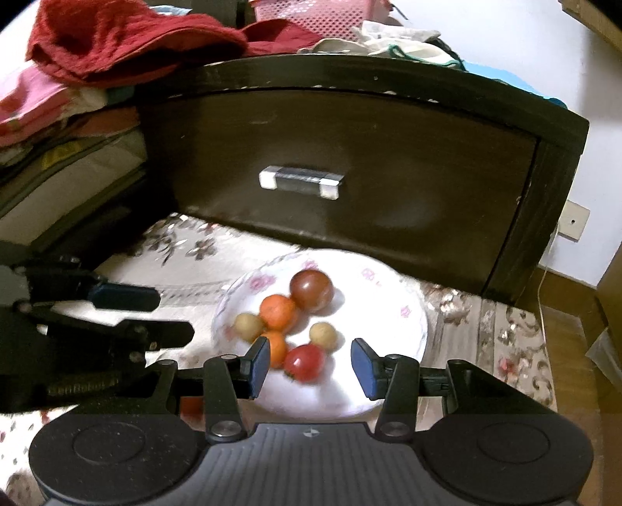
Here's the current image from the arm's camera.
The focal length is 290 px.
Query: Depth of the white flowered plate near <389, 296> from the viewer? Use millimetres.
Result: Approximately 267 millimetres.
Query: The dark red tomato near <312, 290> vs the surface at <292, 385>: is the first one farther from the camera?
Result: Yes.
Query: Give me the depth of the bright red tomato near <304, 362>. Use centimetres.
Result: Its depth is about 20.7 centimetres.
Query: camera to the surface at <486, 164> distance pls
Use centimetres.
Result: 21.1 centimetres or so.
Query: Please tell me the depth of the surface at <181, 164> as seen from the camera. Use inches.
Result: It's 14.1 inches away.
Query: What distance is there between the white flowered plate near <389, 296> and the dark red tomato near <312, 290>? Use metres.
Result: My estimate is 0.075 metres.
